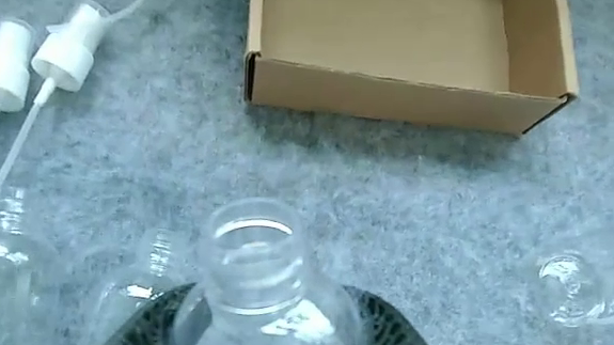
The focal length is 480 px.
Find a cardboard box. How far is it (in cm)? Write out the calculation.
Pixel: (383, 98)
Edges: (247, 42), (572, 42)
Apparent size = 572 - 247 = 325 px
Physical size ≈ 15.7 cm
Depth = focal length · physical size / apparent size = 480 · 15.7 / 325 = 23.2 cm
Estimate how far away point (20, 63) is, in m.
0.23
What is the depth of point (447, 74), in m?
0.27
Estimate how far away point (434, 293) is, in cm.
22.8
